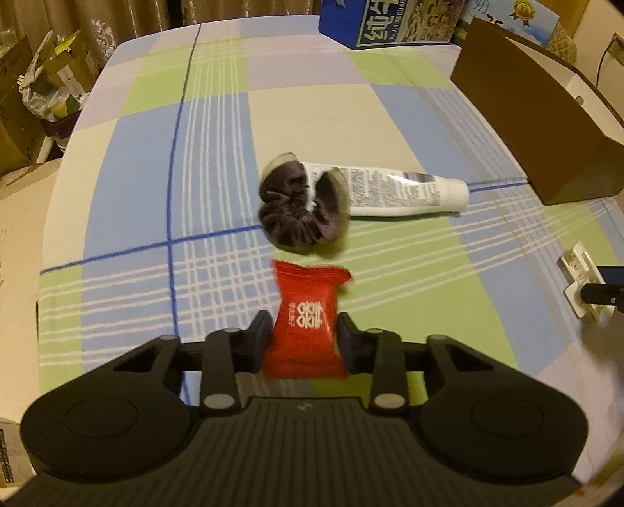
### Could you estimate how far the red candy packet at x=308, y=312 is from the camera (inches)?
Approximately 5.6 inches.

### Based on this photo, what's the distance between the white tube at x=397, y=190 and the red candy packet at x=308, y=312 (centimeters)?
Approximately 12.3 centimeters.

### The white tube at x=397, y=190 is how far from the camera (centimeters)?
Approximately 21.1 centimeters.

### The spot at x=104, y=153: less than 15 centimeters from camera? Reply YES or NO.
NO.

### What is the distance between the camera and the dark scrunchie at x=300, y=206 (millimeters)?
Approximately 178 millimeters.

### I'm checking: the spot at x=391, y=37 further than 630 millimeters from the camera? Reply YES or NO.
NO.

